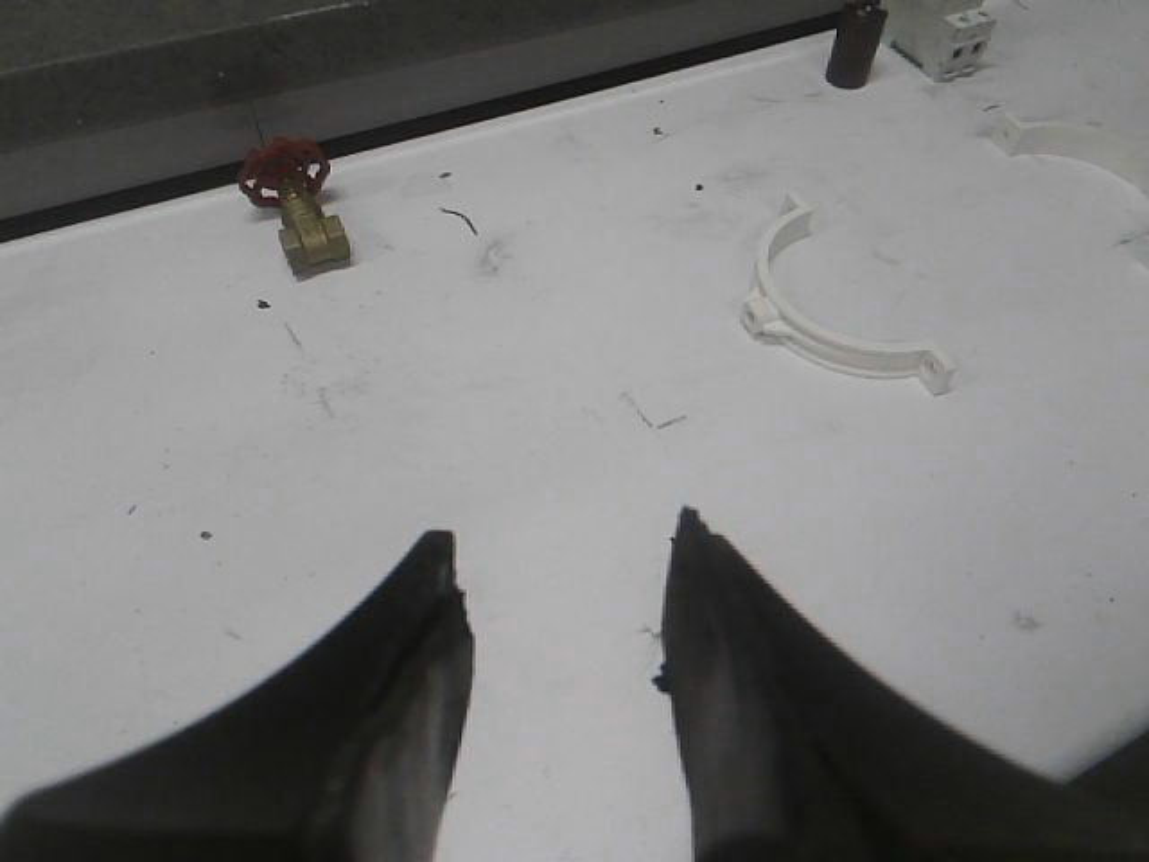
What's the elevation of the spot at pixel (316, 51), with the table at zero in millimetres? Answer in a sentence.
Measured up from the table, the spot at pixel (316, 51) is at 73 millimeters.
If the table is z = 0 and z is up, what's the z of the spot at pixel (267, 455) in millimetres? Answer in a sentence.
The spot at pixel (267, 455) is 0 millimeters above the table.
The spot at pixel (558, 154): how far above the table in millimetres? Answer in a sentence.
The spot at pixel (558, 154) is 0 millimeters above the table.
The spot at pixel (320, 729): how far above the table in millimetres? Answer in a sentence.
Relative to the table, the height of the spot at pixel (320, 729) is 266 millimeters.
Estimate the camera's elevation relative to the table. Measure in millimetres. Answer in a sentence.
The camera is 340 millimeters above the table.
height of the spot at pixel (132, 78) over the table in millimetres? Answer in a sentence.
Relative to the table, the height of the spot at pixel (132, 78) is 80 millimeters.
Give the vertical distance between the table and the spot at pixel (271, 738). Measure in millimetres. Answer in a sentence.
Relative to the table, the height of the spot at pixel (271, 738) is 268 millimeters.
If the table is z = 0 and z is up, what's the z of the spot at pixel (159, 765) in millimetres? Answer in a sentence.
Measured up from the table, the spot at pixel (159, 765) is at 271 millimeters.
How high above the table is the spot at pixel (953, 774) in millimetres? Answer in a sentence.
Measured up from the table, the spot at pixel (953, 774) is at 270 millimeters.
